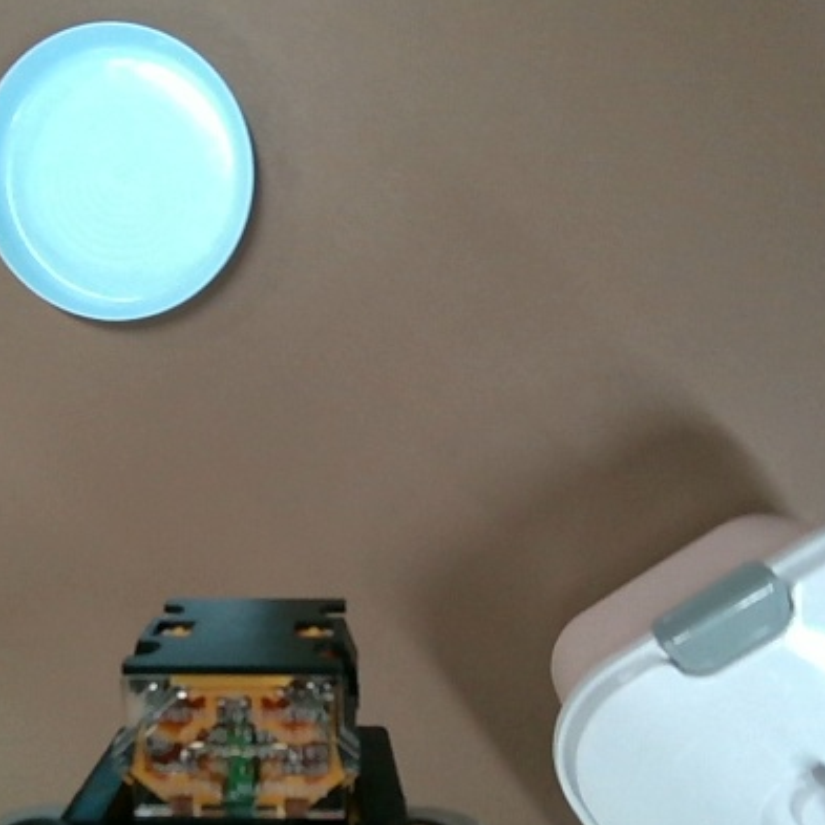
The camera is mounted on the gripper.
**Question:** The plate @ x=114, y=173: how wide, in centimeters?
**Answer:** My estimate is 18.9 centimeters.

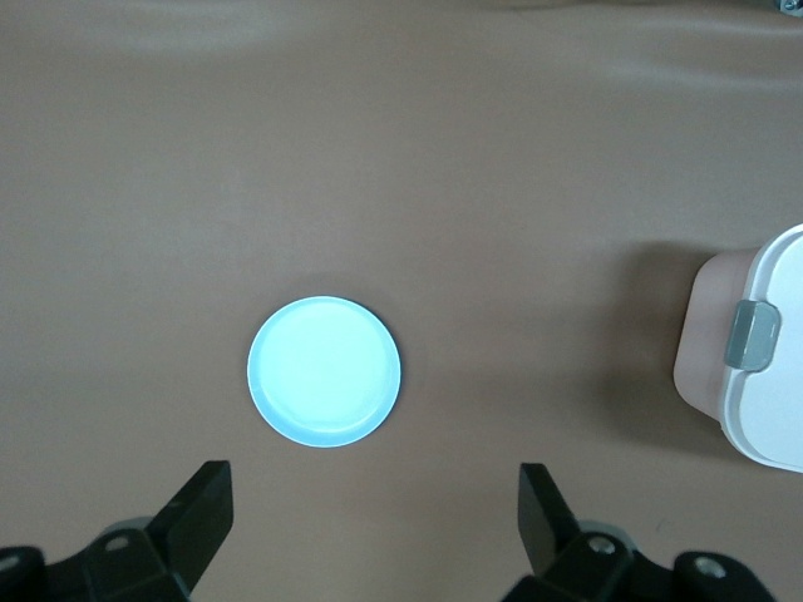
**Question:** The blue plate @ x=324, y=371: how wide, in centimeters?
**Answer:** My estimate is 18.8 centimeters.

